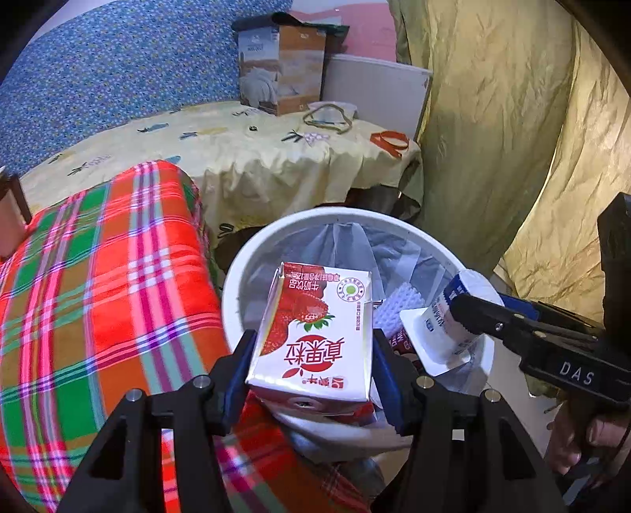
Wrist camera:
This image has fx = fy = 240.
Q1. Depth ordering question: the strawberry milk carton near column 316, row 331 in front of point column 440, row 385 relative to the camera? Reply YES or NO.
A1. NO.

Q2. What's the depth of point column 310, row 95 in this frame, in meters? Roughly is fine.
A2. It's about 1.04 m away.

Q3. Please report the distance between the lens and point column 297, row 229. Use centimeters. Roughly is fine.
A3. I'd estimate 25 cm.

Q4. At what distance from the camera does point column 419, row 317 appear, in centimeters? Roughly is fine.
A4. Close to 18 cm.

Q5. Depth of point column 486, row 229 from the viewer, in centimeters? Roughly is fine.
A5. About 73 cm from the camera.

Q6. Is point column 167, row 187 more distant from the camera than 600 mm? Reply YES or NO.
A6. NO.

